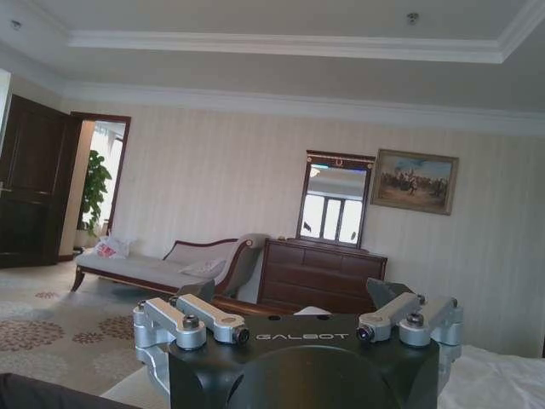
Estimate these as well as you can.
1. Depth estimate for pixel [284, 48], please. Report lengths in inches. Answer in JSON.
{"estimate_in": 112.0}
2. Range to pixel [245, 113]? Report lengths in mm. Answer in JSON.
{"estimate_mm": 3935}
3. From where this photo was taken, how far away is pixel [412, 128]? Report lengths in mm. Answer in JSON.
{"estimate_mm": 3539}
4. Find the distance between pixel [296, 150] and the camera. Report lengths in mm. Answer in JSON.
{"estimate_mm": 3781}
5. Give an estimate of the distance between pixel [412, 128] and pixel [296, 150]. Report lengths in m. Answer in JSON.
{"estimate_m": 1.250}
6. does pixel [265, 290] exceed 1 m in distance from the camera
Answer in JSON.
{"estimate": true}
